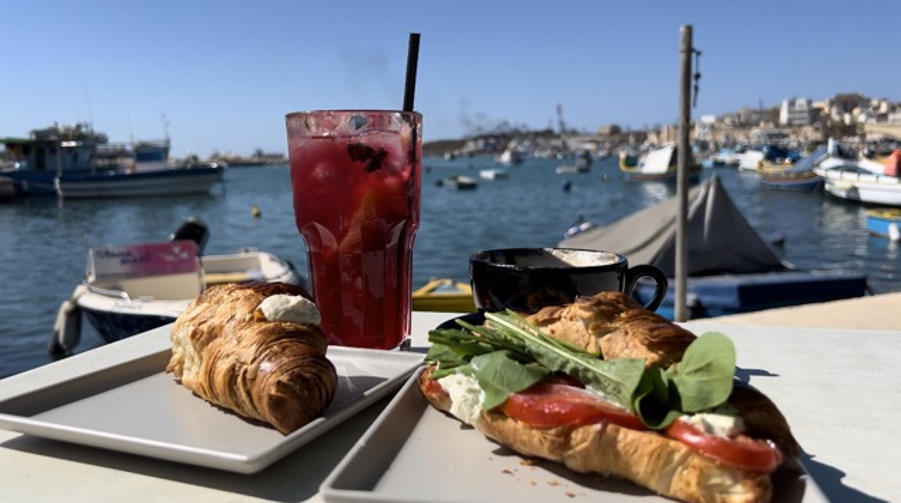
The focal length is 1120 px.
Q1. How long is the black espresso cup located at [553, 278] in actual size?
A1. approximately 0.117 m

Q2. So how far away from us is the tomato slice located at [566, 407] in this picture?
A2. approximately 0.529 m

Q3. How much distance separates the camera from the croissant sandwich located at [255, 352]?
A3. approximately 0.591 m

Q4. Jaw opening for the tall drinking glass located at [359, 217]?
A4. approximately 0.083 m

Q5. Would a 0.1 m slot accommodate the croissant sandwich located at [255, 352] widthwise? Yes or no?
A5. yes

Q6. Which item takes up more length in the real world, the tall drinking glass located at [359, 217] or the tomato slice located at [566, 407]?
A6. the tall drinking glass

